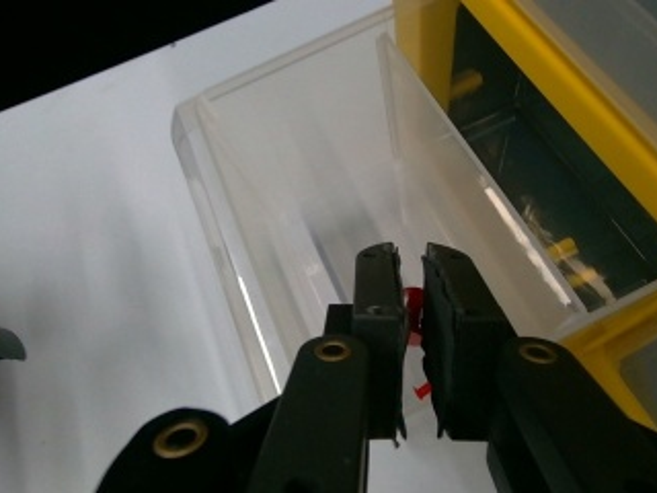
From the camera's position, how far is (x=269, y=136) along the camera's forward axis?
0.590 feet

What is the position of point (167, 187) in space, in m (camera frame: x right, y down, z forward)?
(-0.094, -0.035, 0.272)

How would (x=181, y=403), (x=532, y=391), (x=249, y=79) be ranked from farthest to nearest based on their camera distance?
(x=181, y=403)
(x=249, y=79)
(x=532, y=391)

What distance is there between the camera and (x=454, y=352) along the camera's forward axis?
0.237ft

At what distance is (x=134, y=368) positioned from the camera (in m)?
0.228

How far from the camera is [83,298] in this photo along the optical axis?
0.822ft

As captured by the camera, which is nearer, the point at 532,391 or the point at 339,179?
the point at 532,391

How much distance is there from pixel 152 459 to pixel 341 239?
0.187m

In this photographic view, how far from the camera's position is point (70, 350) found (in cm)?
23.9

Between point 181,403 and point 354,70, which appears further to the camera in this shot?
point 181,403

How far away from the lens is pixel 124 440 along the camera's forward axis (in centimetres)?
21.4

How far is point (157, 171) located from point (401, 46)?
174mm

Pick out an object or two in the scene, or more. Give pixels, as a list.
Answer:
- clear bin [269, 175]

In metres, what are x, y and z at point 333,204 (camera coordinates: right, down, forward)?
(0.003, -0.023, 0.246)

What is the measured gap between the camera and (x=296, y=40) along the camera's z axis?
1.005ft

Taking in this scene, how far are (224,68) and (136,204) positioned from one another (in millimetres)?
110

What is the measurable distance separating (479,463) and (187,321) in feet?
0.501

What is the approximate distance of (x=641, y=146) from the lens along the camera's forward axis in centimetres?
9.7
